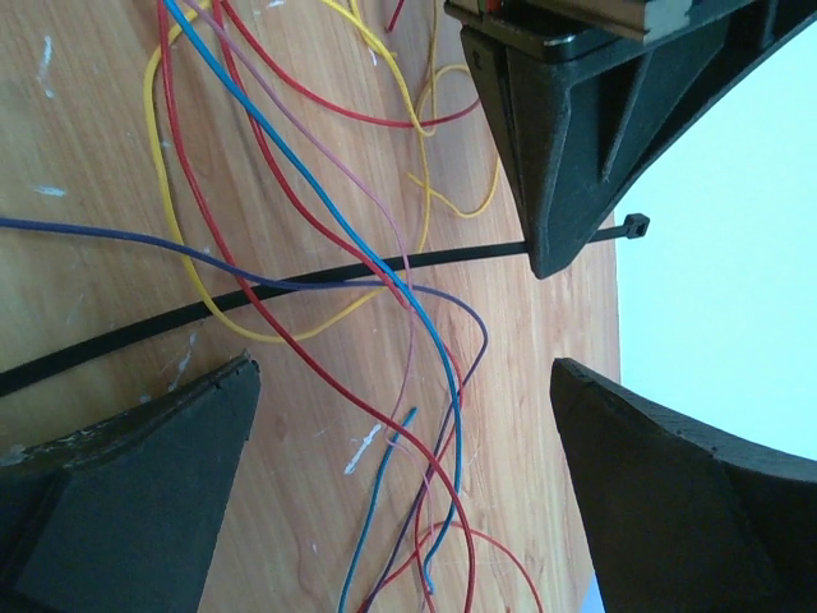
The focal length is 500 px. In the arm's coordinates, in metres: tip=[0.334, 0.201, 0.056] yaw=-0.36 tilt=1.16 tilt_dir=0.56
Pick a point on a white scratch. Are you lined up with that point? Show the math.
White scratch: pixel (370, 437)
Where the gripper would land if lowered vertically: (301, 357)
Gap right in the image ≈ 0.042 m
Gap up in the image ≈ -0.040 m
Image right, in the arm's axes = (cos(yaw), sin(yaw)) = (cos(-0.36), sin(-0.36)) = (0.936, -0.352)
Image up, in the arm's axes = (-sin(yaw), cos(yaw)) = (0.352, 0.936)
Move = gap right × image right + gap up × image up = 0.042 × (0.936, -0.352) + (-0.040) × (0.352, 0.936) = (0.025, -0.052) m
New position = tip + move = (0.334, 0.201) + (0.025, -0.052) = (0.359, 0.149) m
Distance to move = √(0.025² + (-0.052)²) = 0.058 m
Lined up (within 0.02 m)? 0.058 ≥ 0.02, so no
